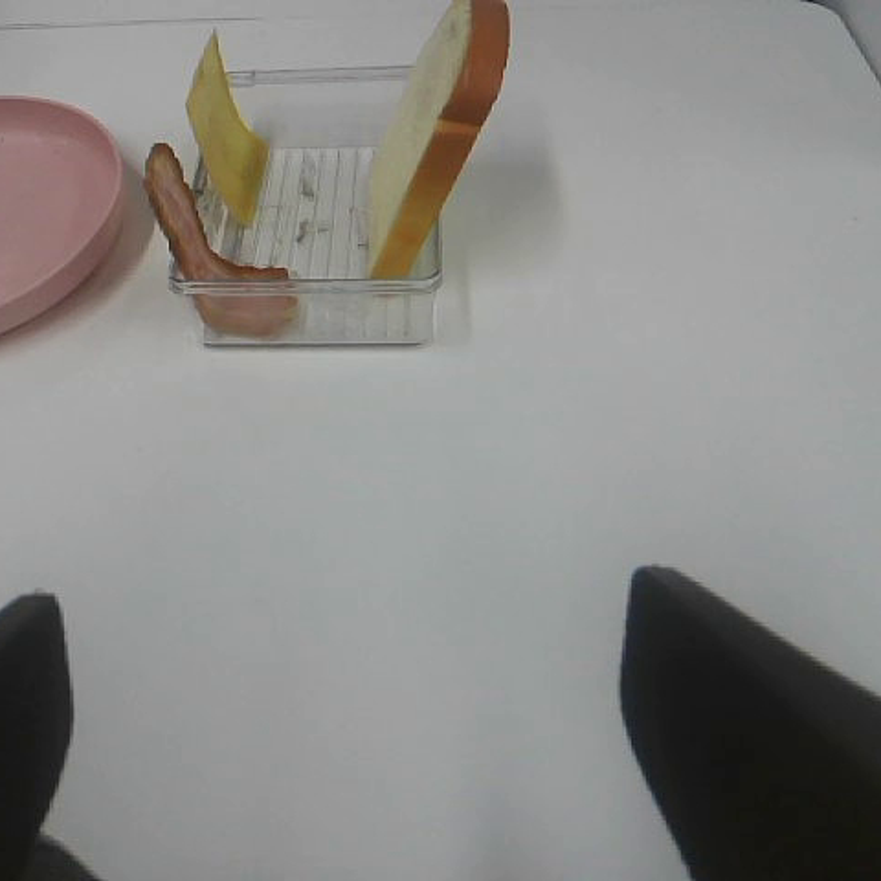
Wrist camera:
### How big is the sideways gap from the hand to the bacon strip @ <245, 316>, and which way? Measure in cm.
About 3.5 centimeters left.

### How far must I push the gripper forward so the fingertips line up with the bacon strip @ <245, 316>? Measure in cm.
Approximately 34.6 centimeters.

